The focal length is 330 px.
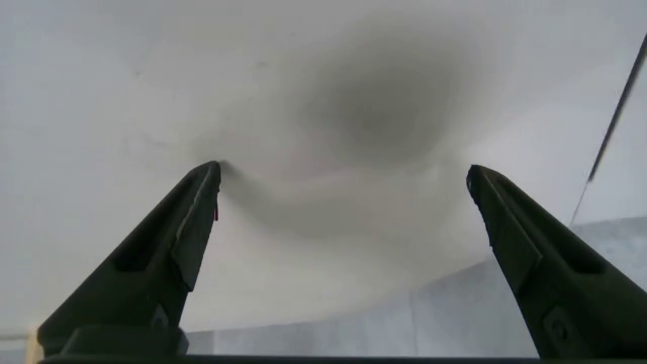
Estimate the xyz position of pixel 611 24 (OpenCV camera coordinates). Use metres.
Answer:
(0.136, -0.073, 0.155)

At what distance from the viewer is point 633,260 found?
1.655 ft

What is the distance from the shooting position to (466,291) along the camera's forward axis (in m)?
0.616

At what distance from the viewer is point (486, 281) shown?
1.976ft

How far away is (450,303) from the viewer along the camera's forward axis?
624 mm

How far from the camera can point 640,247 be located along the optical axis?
20.00 inches

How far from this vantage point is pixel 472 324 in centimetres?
59.3

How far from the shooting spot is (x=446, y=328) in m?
0.614

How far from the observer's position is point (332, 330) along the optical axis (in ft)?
2.450

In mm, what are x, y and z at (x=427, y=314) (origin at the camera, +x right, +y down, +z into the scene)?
(205, 264, 641)

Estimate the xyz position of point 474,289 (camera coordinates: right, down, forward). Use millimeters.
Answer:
(282, 204, 608)

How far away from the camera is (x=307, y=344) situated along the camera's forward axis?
767mm
